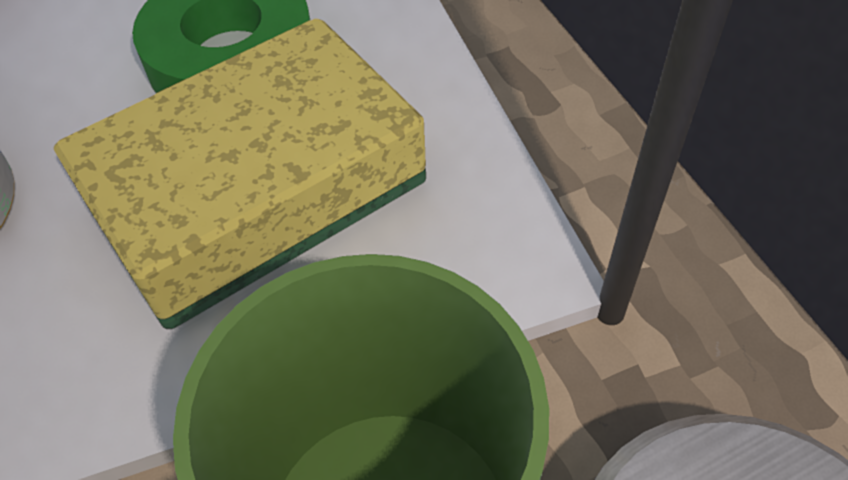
[INFO] depth to pixel <757, 439>: 20.3 cm.
[INFO] the sponge at <245, 167> depth estimate: 25.4 cm.
[INFO] pixel <171, 30> distance to camera: 31.4 cm.
